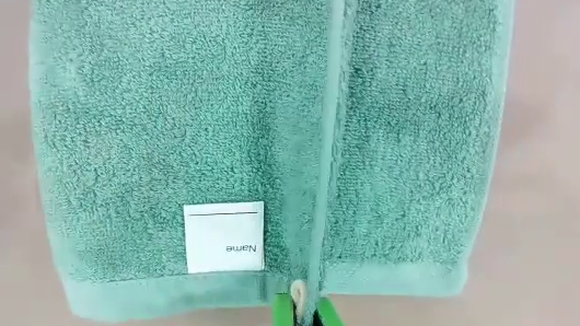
<question>Give me the width of the label, please. In cm, please.</question>
<answer>3.2</answer>
